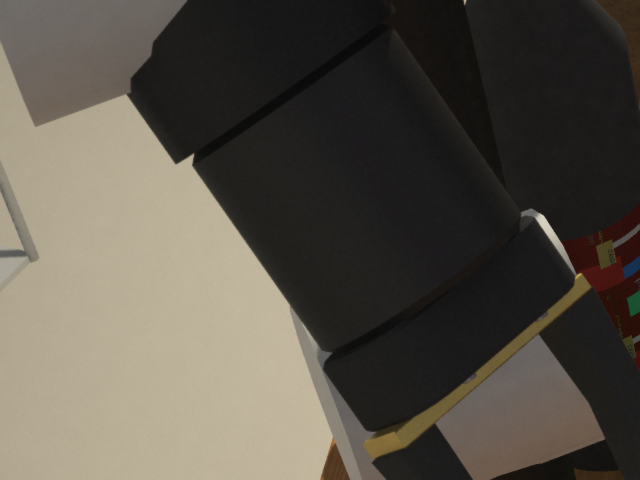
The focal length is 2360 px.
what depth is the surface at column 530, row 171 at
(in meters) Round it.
1.10
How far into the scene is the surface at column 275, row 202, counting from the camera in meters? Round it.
0.69
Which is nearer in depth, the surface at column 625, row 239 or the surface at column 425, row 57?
surface at column 425, row 57
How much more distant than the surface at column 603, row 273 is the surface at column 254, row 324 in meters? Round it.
1.38
